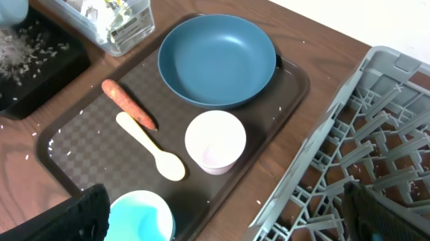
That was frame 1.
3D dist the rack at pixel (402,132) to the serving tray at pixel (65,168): 53.0 centimeters
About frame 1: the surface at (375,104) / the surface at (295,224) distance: 23.8 centimeters
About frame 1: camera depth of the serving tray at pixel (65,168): 38.0 centimeters
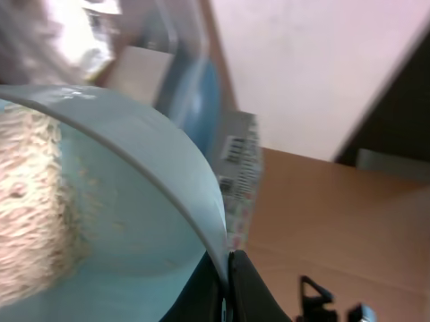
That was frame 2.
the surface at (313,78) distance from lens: 67.3 centimeters
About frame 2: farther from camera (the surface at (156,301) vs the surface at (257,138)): the surface at (257,138)
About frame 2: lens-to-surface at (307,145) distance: 111.1 centimeters
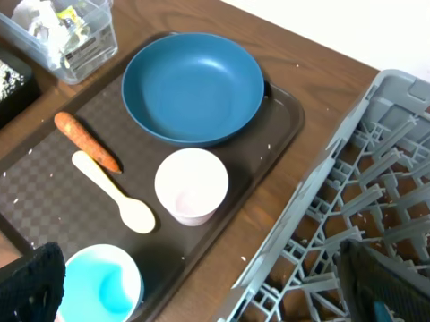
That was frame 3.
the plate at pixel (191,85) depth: 46.2 centimeters
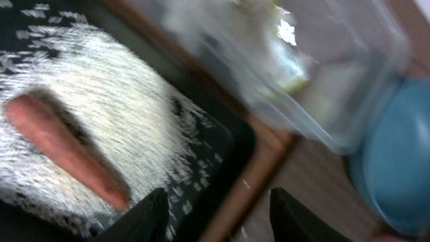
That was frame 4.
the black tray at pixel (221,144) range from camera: 24.5 centimeters
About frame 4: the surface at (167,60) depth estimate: 21.6 centimeters
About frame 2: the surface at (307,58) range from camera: 61.0 centimeters
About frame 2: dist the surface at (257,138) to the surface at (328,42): 33.0 centimeters
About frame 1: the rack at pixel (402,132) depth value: 37.5 centimeters
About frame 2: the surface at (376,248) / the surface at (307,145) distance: 46.6 centimeters
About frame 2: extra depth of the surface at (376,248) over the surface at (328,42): 53.2 centimeters
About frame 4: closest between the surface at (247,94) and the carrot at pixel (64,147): the carrot at pixel (64,147)
